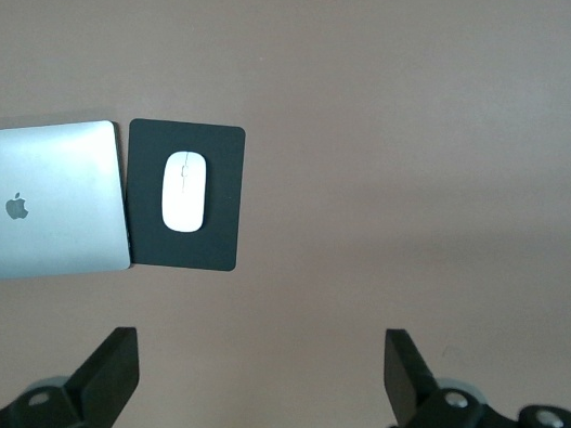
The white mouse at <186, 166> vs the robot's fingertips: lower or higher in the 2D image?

Higher

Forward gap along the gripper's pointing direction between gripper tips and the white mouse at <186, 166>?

~16.8 in

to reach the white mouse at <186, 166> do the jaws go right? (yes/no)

No

